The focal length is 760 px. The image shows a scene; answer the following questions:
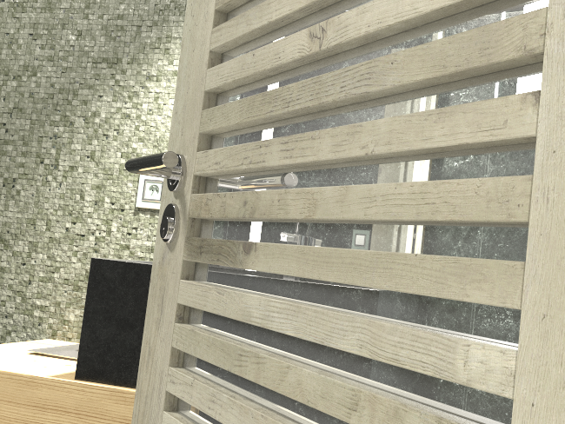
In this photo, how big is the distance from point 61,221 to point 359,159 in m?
2.26

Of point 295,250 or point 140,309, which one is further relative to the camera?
point 140,309

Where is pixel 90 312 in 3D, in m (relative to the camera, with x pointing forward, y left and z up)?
(2.10, 0.50, -0.27)

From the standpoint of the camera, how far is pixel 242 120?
1054 mm

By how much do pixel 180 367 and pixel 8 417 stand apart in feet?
3.72

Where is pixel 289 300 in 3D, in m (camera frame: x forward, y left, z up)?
(0.91, -0.01, -0.10)

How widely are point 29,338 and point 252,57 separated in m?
2.13

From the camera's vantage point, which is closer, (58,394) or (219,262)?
(219,262)

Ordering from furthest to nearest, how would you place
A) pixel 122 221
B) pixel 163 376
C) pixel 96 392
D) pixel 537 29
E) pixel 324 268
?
pixel 122 221, pixel 96 392, pixel 163 376, pixel 324 268, pixel 537 29

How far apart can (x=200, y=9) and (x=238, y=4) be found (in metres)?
0.13

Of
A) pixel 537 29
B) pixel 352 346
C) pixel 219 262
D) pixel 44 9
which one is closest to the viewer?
pixel 537 29

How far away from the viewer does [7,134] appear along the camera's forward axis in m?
3.00

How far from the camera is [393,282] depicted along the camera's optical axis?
69cm

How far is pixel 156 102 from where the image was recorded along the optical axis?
2803 millimetres

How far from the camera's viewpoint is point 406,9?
73cm

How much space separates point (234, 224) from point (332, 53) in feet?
1.02

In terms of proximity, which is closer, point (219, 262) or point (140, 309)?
point (219, 262)

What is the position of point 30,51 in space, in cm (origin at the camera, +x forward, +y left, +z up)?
(300, 94, 61)

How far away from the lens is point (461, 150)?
2.17 feet

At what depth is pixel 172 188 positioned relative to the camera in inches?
49.3

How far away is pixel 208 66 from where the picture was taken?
3.96 feet

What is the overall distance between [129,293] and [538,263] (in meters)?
1.65

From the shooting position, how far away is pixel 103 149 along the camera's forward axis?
286cm
